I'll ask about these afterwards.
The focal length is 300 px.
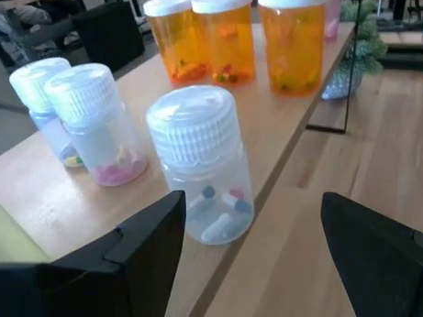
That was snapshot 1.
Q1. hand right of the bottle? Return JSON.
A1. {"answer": true}

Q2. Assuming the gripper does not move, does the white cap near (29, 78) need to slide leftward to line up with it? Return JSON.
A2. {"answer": false}

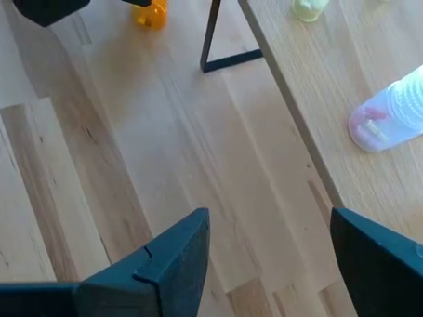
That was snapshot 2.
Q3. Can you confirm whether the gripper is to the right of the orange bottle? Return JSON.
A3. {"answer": true}

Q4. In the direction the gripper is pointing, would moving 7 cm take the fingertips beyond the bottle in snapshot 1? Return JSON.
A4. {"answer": true}

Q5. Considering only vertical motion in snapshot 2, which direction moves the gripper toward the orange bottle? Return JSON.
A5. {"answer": "up"}

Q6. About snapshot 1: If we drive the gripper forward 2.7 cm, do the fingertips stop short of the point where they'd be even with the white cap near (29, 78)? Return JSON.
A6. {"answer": true}

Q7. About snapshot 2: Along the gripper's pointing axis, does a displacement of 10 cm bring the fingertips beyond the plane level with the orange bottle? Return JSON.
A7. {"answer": false}

